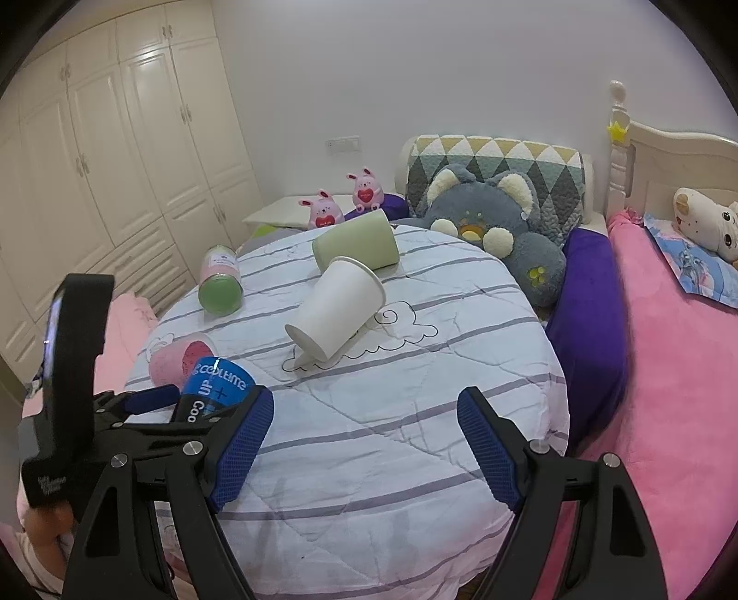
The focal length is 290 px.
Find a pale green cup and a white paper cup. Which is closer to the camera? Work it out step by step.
Pale green cup: at (365, 238), depth ≈ 34.7 cm
White paper cup: at (347, 297), depth ≈ 26.1 cm
Depths: 26.1 < 34.7
Closer to the camera: white paper cup
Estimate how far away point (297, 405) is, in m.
0.238
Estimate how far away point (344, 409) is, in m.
0.226
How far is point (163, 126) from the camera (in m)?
1.184
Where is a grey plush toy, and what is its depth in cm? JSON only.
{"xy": [496, 215], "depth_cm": 73.4}
